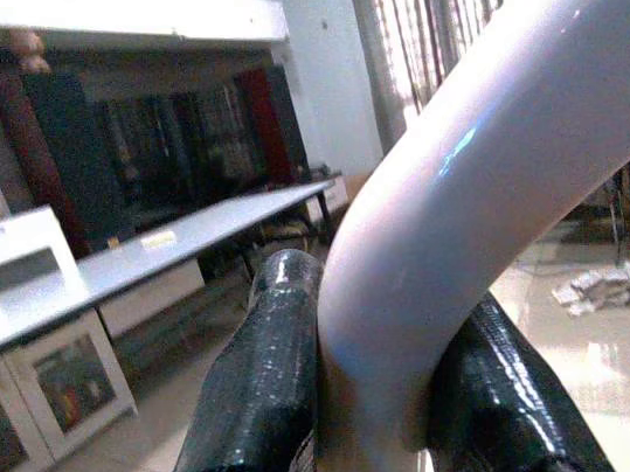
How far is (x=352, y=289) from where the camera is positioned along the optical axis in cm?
6.2

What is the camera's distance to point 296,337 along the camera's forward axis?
2.49 inches

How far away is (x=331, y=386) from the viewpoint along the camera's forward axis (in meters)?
0.068

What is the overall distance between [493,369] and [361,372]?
0.056 feet

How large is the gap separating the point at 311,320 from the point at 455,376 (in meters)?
0.021

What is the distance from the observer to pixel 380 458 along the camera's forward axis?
7.1 cm

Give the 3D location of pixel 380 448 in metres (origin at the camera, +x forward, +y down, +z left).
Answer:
(0.070, 0.032, -0.010)

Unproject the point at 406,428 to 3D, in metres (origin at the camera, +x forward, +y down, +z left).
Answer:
(0.069, 0.029, -0.014)

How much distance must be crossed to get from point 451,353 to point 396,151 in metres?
0.029

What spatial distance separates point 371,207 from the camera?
0.205 feet

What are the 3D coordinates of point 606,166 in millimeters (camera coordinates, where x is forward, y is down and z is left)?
(64, -10, -40)

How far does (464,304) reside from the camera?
0.060m

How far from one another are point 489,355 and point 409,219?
0.021m

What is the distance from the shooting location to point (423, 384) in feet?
0.215

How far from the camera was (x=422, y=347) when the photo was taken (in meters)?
0.062

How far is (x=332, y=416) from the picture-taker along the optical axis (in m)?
0.069
